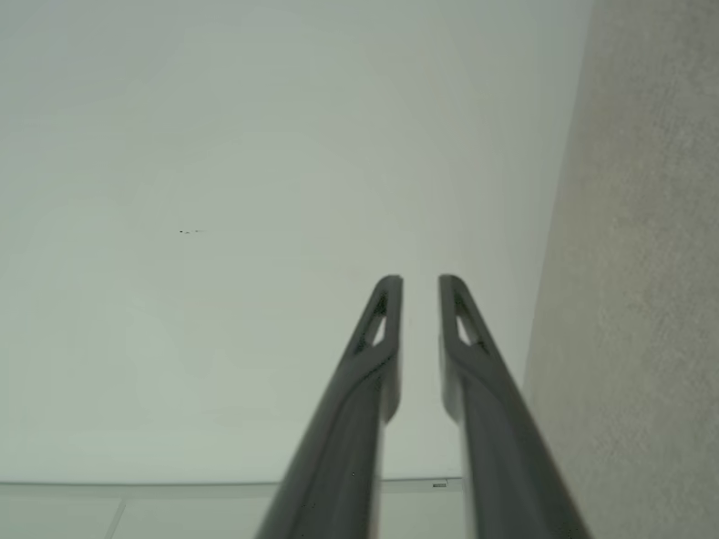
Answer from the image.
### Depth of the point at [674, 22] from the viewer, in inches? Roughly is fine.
I'd estimate 8 inches.

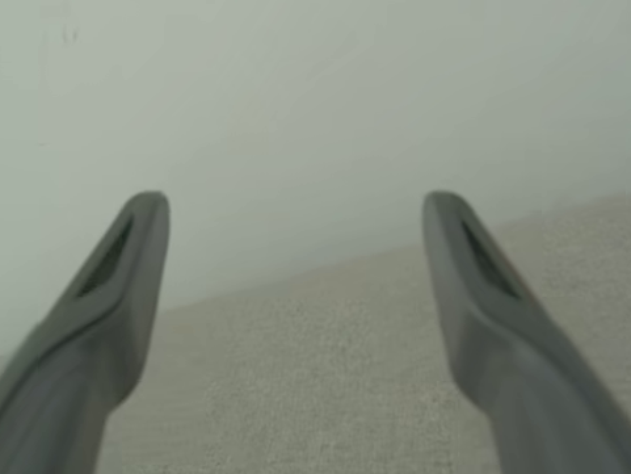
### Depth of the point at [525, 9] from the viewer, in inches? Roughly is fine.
I'd estimate 22 inches.

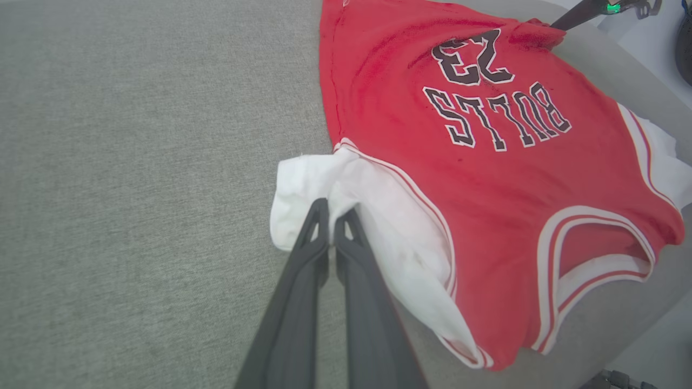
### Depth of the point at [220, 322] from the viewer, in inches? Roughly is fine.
I'd estimate 6 inches.

